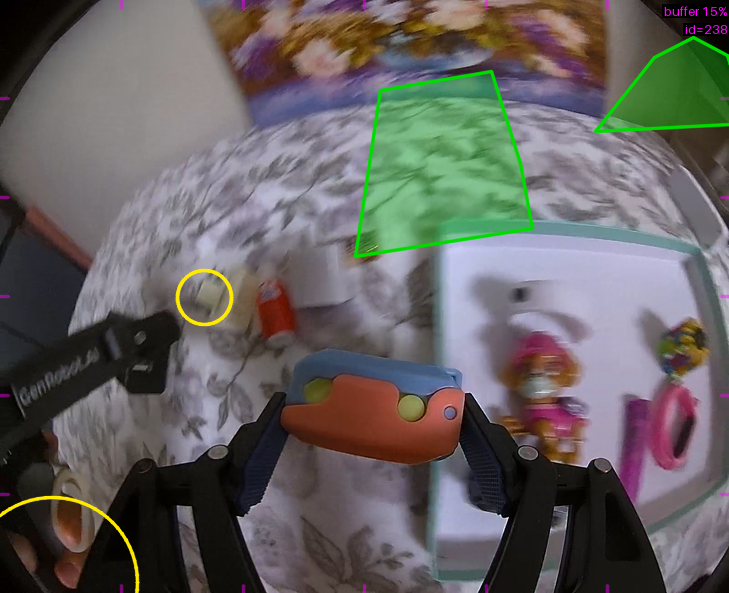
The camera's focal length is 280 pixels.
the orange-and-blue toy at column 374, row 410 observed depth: 9.7 cm
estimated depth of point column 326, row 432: 9.5 cm
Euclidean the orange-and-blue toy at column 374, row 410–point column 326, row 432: 1.9 cm
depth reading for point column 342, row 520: 15.4 cm
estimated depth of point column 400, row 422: 9.5 cm
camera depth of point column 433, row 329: 19.1 cm
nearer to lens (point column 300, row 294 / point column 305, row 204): point column 300, row 294
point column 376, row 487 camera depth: 16.0 cm
